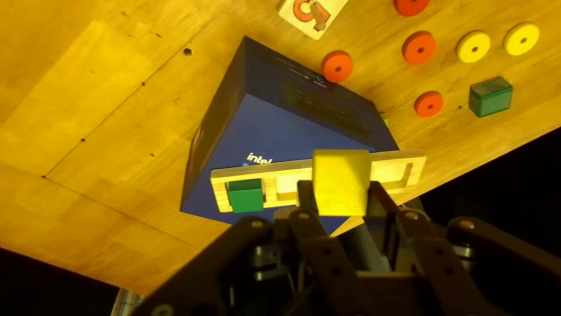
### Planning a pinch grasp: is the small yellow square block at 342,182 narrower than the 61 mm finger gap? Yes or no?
yes

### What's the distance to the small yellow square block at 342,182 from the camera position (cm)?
about 16.1 cm

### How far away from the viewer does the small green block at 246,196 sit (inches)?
about 12.4 in

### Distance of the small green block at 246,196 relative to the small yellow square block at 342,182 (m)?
about 0.167 m

